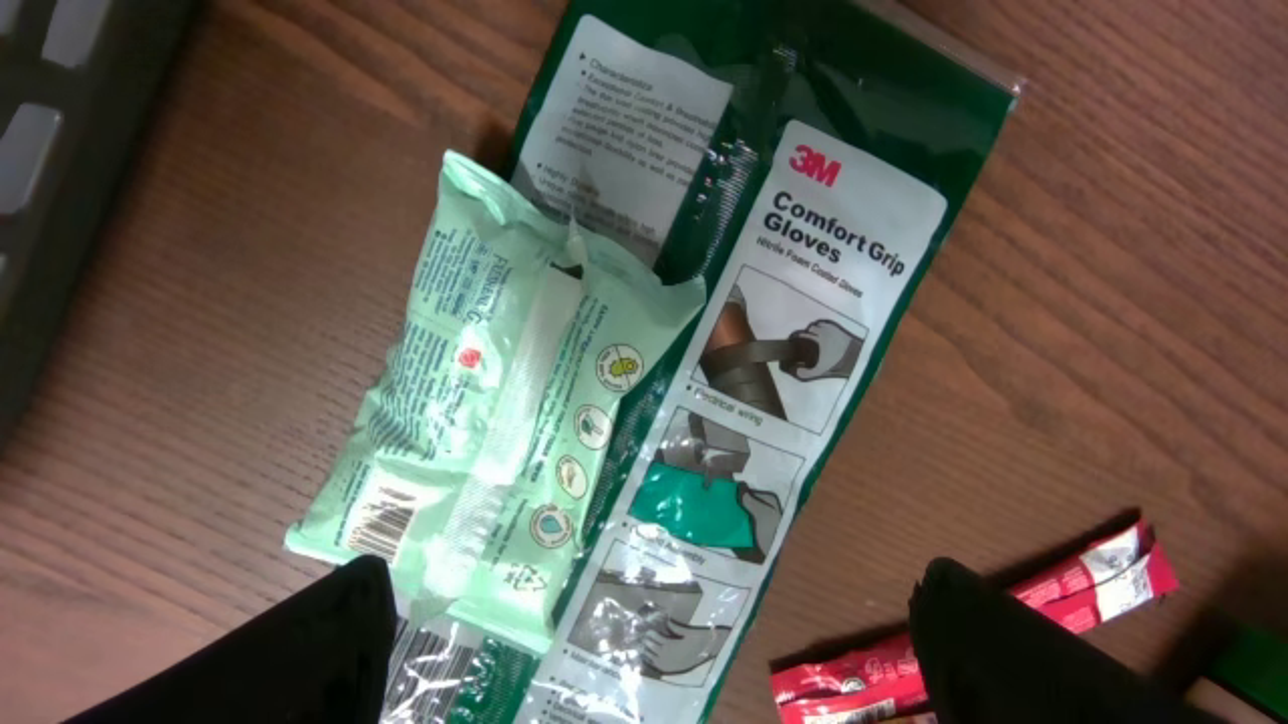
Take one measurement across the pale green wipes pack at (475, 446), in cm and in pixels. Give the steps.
True span ≈ 12.2 cm
Opposite edges: (406, 599), (576, 226)
Span in pixels = √((576 − 406)² + (599 − 226)²) = 410 px
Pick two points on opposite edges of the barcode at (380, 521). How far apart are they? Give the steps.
True span ≈ 1.5 cm
Opposite edges: (357, 513), (406, 531)
Span in pixels = √((406 − 357)² + (531 − 513)²) = 52 px
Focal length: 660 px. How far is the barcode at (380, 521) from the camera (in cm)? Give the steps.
Distance = focal length × true span / span in pixels = 660 × 1.5 / 52 = 19.0 cm
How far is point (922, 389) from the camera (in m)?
0.23
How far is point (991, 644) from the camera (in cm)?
7.4
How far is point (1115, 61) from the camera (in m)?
0.22
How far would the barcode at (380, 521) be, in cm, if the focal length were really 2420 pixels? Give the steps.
Distance = focal length × true span / span in pixels = 2420 × 1.5 / 52 = 69.8 cm
